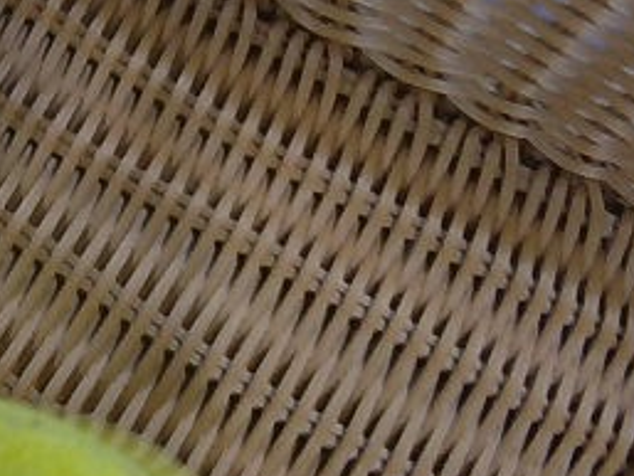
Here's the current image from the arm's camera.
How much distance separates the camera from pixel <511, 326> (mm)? 253mm
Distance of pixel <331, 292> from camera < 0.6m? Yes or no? Yes
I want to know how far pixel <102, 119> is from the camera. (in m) 0.24m
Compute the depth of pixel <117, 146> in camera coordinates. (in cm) 24cm
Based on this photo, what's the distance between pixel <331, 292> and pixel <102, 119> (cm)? 6cm
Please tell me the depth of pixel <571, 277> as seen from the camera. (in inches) 10in
